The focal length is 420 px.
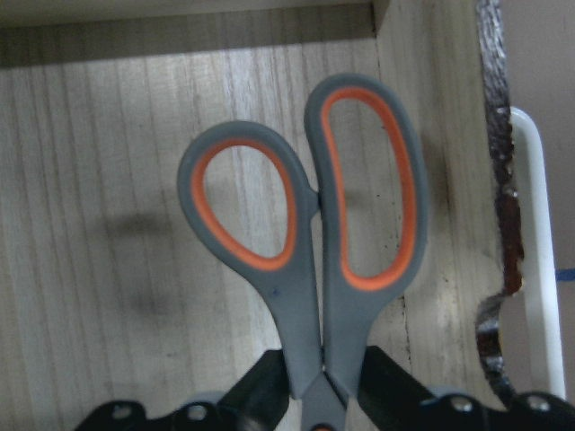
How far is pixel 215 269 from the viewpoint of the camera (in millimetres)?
199

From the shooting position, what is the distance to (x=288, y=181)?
0.127 metres

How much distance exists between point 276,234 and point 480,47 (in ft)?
0.376

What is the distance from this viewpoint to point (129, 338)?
0.196 metres

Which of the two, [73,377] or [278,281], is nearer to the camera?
[278,281]

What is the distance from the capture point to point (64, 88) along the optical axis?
188mm

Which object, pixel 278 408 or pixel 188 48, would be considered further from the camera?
pixel 188 48

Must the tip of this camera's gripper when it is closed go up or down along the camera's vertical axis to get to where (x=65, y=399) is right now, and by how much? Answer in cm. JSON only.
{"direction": "down", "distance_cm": 2.8}

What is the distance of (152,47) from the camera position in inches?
7.53

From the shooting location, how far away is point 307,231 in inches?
5.03

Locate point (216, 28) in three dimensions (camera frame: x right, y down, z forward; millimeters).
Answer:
(-34, -87, 194)

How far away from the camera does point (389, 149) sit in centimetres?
20.6

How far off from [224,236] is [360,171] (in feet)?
0.324

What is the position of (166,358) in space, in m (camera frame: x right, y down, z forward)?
(-0.058, 0.068, 0.198)

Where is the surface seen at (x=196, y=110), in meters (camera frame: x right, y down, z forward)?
(-0.043, -0.049, 0.195)

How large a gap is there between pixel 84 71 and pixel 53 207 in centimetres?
6.4

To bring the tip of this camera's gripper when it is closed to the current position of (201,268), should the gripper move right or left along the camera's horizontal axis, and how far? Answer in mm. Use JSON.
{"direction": "left", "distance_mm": 53}

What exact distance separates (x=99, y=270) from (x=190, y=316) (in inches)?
1.85

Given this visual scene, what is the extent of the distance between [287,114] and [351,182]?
0.045 metres

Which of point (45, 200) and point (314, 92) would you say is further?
point (45, 200)

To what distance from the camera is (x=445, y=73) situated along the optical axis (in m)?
0.158

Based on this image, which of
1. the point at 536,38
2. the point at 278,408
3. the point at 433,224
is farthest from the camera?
the point at 536,38

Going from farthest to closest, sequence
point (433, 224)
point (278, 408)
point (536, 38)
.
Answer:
point (536, 38), point (433, 224), point (278, 408)

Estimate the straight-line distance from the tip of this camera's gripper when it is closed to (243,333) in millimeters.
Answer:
53

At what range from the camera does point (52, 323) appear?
19.3 centimetres

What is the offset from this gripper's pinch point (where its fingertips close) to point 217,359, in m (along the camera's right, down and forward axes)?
(-0.046, 0.012, 0.041)

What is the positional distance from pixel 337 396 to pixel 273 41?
6.11 inches
